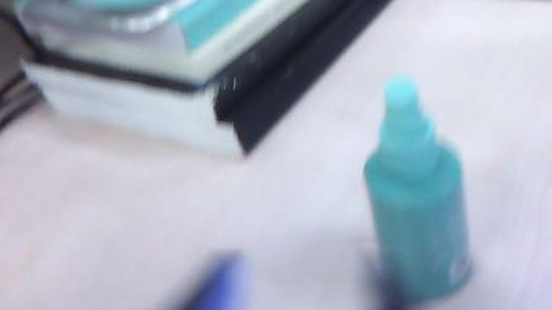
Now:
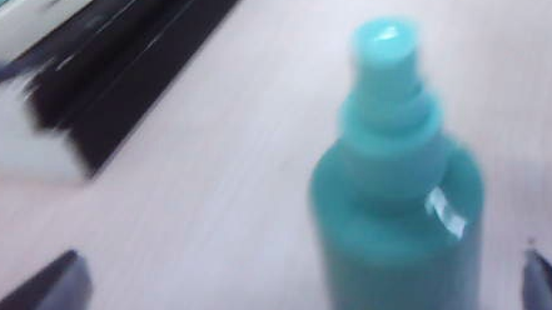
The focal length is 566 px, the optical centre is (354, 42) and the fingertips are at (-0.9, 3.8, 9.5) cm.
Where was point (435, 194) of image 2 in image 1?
[431, 174]
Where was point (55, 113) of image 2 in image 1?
[226, 114]
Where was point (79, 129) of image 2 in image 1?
[239, 125]
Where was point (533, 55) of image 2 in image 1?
out of view
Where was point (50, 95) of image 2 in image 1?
[224, 103]
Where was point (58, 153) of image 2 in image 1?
[227, 139]
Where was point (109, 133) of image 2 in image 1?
[257, 129]
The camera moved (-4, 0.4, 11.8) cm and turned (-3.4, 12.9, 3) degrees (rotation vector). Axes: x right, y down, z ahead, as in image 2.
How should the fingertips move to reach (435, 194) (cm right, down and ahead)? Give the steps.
Match in image 1: (431, 174)
Lens distortion: small
Corrected for the turn = (431, 174) rotated by (3.4, -12.9, -3) degrees = (309, 137)
Disparity in x = 309 - 435 = -126 px
Pixels from centre = 309 - 354 = -45 px
Depth = (focal length · move right - pixels from centre · move ahead) / disparity = (566 · (-4) - (-45) · 11.8) / (-126) = (-2264 - (-531)) / (-126) = -1733 / (-126) = 13.8 cm
Right of the camera = (x - centre x) · depth / focal length = (435 - 354) · 13.8 / 566 = 2.0 cm
Down from the camera = (y - centre y) · depth / focal length = (194 - 42) · 13.8 / 566 = 3.7 cm
From the fingertips = (right, down, depth) - fingertips = (2.0, 3.7, 13.8) - (-0.9, 3.8, 9.5) = (2.9, -0.1, 4.3) cm
Would closing now pinch that exact spot? no
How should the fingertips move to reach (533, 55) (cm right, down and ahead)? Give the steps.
Match in image 1: out of view, so can't triangulate
Depth by eye ≈ 30.6 cm
Right of the camera = (x - centre x) · depth / focal length = (533 - 354) · 30.6 / 566 = 9.7 cm
Down from the camera = (y - centre y) · depth / focal length = (55 - 42) · 30.6 / 566 = 0.7 cm
From the fingertips = (right, down, depth) - fingertips = (9.7, 0.7, 30.6) - (-0.9, 3.8, 9.5) = (10.6, -3.1, 21.1) cm
Would closing now pinch that exact spot? no
